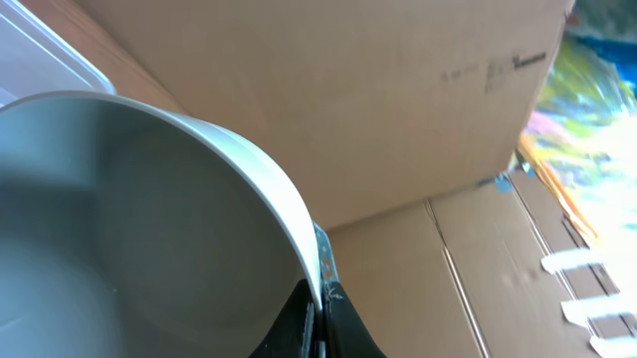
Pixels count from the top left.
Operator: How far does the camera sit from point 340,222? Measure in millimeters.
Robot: 1259 mm.
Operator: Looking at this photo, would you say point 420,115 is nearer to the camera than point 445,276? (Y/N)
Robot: Y.
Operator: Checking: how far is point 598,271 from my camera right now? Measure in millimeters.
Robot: 1016 mm.
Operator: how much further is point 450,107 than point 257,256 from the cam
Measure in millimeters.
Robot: 668 mm.
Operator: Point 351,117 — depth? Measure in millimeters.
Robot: 757 mm.
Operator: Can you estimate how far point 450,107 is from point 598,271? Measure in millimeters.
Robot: 768 mm.
